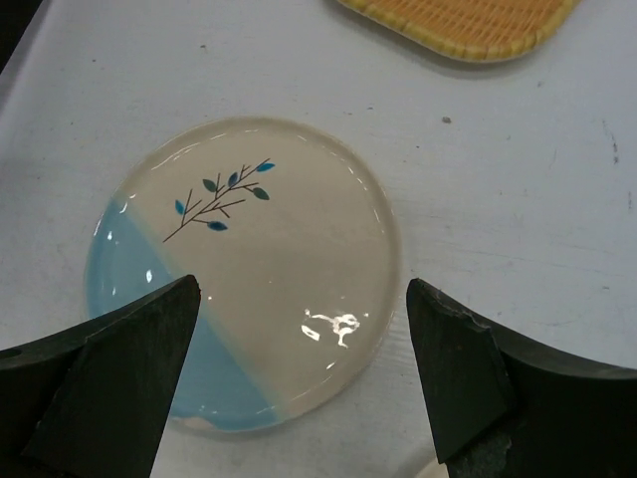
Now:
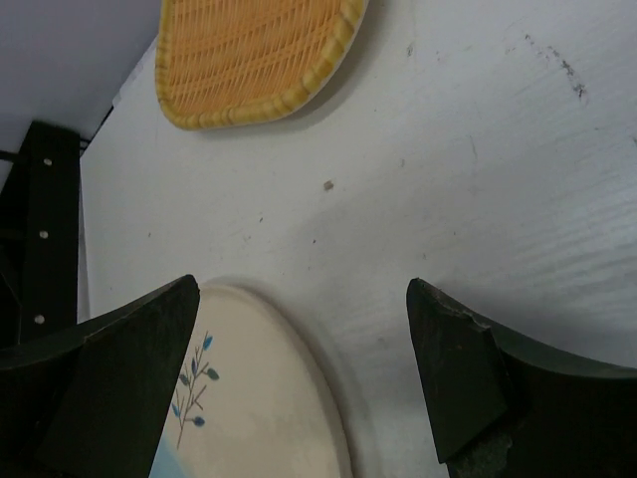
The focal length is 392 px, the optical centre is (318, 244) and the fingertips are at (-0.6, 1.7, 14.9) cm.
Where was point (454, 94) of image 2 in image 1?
[554, 122]
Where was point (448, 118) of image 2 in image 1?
[546, 132]
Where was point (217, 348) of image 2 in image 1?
[276, 175]
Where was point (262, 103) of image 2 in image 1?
[446, 38]
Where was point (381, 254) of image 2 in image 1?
[472, 179]
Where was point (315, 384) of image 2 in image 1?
[382, 229]
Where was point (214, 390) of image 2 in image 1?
[255, 207]
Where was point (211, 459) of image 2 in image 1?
[214, 263]
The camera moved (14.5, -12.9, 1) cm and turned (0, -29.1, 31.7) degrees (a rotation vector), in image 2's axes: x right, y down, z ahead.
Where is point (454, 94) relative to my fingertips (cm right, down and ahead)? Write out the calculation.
Same point in image 1: (554, 122)
Lens distortion: small
With the camera's turn undone = (554, 122) rotated by (0, 29.1, -31.7) degrees = (774, -186)
Parallax in x = 774 - 454 = 320 px
Pixels from centre = 774 - 318 = 456 px
Depth = (focal length * move right - pixels from centre * move ahead) / parallax = (392 * 14.5 - 456 * 1) / 320 = (5684 - 456) / 320 = 5228 / 320 = 16.3 cm
Right of the camera = (x - centre x) * depth / focal length = (454 - 318) * 16.3 / 392 = 5.7 cm
Down from the camera = (y - centre y) * depth / focal length = (94 - 244) * 16.3 / 392 = -6.2 cm
From the fingertips = (right, down, depth) - fingertips = (5.7, -6.2, 16.3) - (-0.6, 1.7, 14.9) = (6.3, -7.9, 1.4) cm
Between the fingers? no
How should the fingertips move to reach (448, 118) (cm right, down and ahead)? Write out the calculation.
Same point in image 1: (546, 132)
Lens distortion: small
With the camera's turn undone = (546, 132) rotated by (0, 29.1, -31.7) degrees = (768, -162)
Parallax in x = 768 - 448 = 320 px
Pixels from centre = 768 - 318 = 450 px
Depth = (focal length * move right - pixels from centre * move ahead) / parallax = (392 * 14.5 - 450 * 1) / 320 = (5684 - 450) / 320 = 5234 / 320 = 16.4 cm
Right of the camera = (x - centre x) * depth / focal length = (448 - 318) * 16.4 / 392 = 5.4 cm
Down from the camera = (y - centre y) * depth / focal length = (118 - 244) * 16.4 / 392 = -5.3 cm
From the fingertips = (right, down, depth) - fingertips = (5.4, -5.3, 16.4) - (-0.6, 1.7, 14.9) = (6.0, -7.0, 1.5) cm
Between the fingers? no
